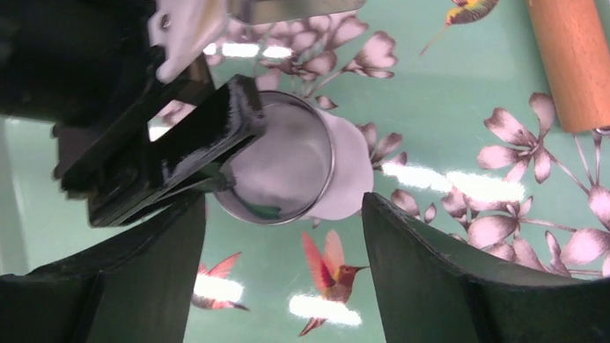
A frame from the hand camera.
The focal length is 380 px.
> Sliding the camera sideways to centre the wooden rolling pin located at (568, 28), which way should it move, left or right?
right
> Is the left half of the image free of the wooden rolling pin?
yes
> Hit the green tray located at (428, 103) from its left side, as seen in the image: would it move toward the picture's middle?
no
